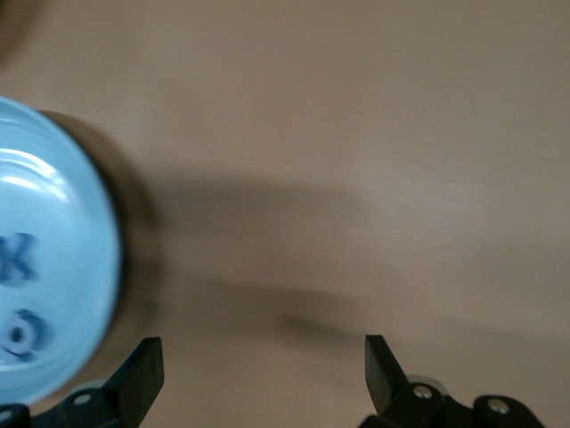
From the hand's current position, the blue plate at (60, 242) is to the left.
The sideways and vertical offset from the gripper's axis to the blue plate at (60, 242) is 13.5 centimeters left and 3.5 centimeters up.
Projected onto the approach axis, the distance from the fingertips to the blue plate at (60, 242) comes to 6.3 centimeters.
